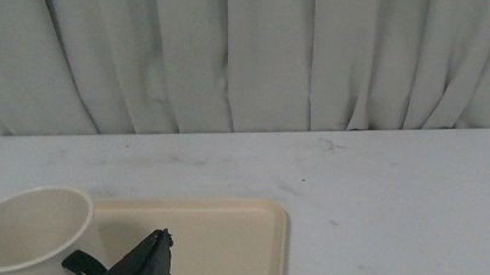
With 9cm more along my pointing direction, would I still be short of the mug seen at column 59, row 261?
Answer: yes
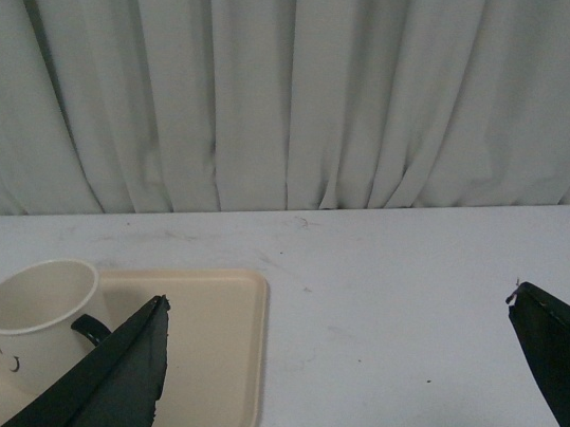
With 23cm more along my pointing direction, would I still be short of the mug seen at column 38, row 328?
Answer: no
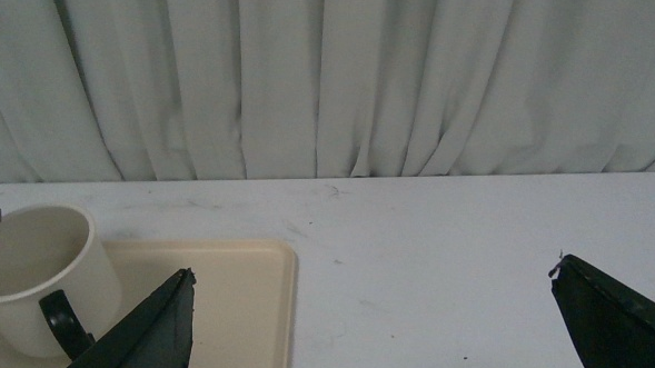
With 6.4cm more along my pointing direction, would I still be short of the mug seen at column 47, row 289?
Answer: yes
